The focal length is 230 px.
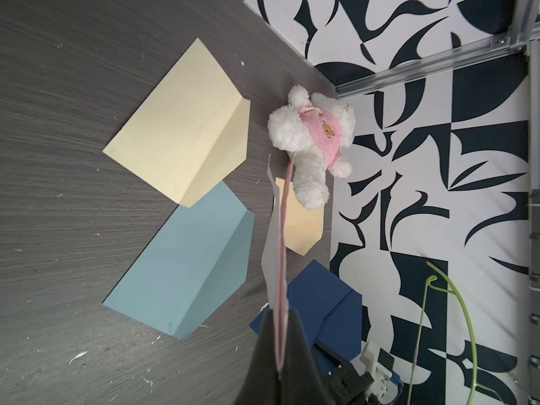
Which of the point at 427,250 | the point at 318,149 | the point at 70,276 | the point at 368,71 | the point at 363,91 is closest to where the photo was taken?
the point at 70,276

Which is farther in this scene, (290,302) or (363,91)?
(363,91)

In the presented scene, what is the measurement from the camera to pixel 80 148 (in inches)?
9.97

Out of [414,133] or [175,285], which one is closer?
[175,285]

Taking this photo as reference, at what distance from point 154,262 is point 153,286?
31 millimetres

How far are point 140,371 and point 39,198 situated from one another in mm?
234

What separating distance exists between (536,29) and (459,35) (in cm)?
13.0

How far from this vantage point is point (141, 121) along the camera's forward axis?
29.5 cm

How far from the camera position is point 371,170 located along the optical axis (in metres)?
0.699

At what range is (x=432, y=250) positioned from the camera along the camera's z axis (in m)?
0.584

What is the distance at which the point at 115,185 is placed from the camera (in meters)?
0.279

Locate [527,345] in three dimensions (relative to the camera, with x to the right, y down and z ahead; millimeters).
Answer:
(540, 281, 465)

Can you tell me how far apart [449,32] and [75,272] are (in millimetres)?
806

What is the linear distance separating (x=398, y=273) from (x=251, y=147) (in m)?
0.529

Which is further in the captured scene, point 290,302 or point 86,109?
point 290,302

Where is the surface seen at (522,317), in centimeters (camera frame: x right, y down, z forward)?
(53.9, 23.0, 47.2)

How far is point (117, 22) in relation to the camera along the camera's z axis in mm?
273

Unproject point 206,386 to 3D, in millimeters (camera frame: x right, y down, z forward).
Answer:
(-105, 285, 388)

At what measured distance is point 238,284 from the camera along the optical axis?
377 mm

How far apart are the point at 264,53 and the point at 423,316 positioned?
715 millimetres

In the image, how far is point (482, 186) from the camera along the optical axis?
52.3cm

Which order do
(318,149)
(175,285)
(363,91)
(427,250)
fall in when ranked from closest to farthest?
(175,285), (318,149), (427,250), (363,91)

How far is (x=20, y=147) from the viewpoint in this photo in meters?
0.221
